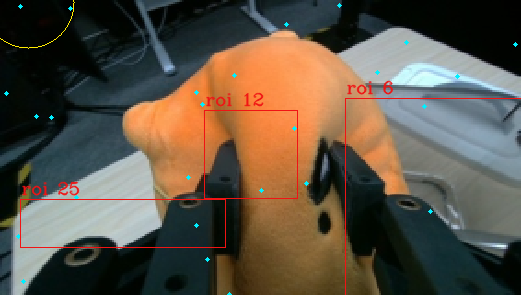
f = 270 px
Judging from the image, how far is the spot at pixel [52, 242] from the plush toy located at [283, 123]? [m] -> 0.406
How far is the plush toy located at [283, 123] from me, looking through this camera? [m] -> 0.088
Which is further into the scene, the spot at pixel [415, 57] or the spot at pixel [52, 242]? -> spot at pixel [415, 57]
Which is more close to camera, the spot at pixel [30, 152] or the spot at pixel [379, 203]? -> spot at pixel [379, 203]
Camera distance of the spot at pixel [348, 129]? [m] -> 0.111
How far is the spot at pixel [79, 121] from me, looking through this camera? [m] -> 1.480
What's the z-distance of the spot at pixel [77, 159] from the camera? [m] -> 1.300
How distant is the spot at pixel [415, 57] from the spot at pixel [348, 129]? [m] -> 0.518
